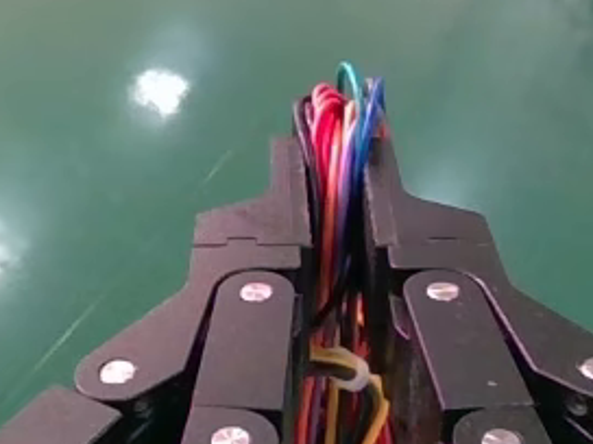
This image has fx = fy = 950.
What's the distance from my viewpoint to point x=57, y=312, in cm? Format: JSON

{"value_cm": 157.5}

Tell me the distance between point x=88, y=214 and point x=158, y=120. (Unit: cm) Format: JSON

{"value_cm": 36.1}

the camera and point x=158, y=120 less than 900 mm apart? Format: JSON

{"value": false}

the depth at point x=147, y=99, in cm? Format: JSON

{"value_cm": 210.5}

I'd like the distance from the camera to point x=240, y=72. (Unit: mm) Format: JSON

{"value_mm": 2326}

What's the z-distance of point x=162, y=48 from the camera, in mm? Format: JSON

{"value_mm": 2283}

